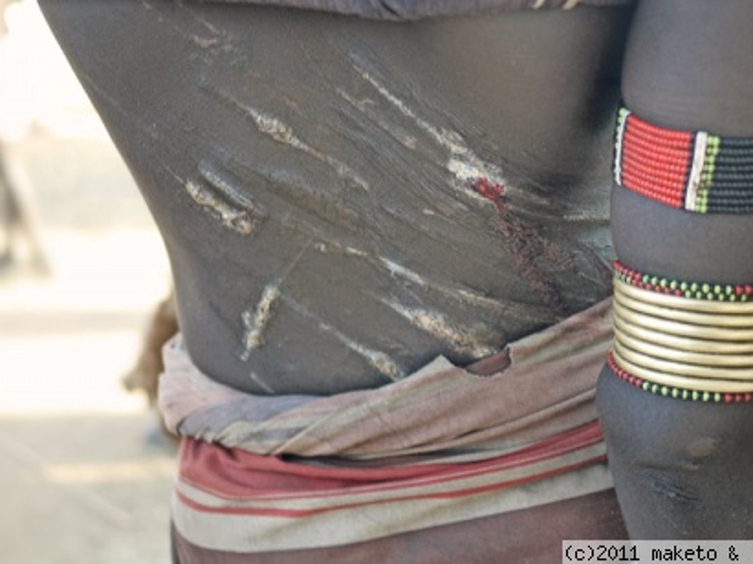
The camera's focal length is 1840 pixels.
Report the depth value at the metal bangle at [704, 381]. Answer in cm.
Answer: 79.3 centimeters
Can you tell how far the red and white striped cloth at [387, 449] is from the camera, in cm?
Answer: 89.8 centimeters
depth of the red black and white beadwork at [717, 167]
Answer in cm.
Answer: 77.6 centimeters
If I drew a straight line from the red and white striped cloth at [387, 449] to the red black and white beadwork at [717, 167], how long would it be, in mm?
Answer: 228 millimeters
